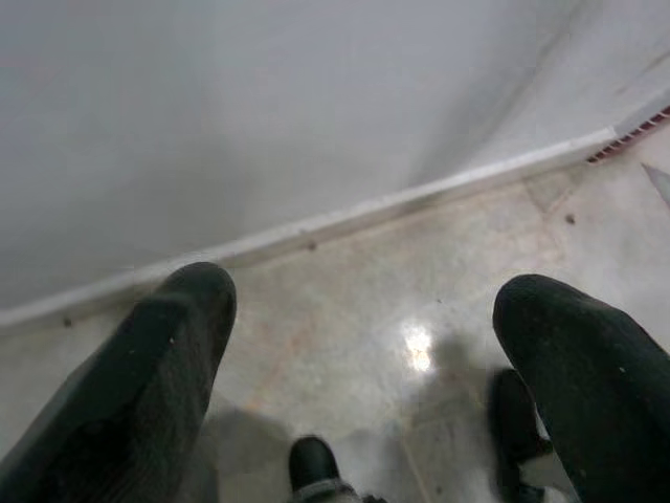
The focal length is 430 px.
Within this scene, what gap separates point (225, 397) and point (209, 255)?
0.218 metres

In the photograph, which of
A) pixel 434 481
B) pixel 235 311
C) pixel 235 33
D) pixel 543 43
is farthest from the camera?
pixel 434 481

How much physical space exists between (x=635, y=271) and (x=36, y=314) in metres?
0.925

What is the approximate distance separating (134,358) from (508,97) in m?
0.458

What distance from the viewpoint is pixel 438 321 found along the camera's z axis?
673mm

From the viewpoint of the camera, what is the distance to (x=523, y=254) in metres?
0.706

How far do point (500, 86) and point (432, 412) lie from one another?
465 millimetres

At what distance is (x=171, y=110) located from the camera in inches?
11.20

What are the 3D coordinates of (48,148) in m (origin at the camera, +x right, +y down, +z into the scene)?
(-0.193, -0.067, 0.280)

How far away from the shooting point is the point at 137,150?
12.40 inches

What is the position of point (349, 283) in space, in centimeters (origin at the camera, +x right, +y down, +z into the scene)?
(1.6, 5.4, 67.7)

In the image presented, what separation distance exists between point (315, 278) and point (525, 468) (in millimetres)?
382

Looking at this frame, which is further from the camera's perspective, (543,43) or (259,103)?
(543,43)

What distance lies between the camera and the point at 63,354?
0.629m

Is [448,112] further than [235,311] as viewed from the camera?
Yes

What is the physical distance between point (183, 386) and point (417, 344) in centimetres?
62.4

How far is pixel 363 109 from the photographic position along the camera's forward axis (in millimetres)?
365

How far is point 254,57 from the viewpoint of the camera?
0.263 metres

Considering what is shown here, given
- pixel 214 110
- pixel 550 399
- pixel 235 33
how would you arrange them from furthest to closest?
pixel 214 110
pixel 235 33
pixel 550 399

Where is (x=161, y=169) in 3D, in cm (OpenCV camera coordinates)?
(-14.7, -6.7, 35.1)

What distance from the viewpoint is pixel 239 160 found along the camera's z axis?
37.9cm

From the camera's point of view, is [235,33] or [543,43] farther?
[543,43]

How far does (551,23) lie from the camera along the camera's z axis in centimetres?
33.2
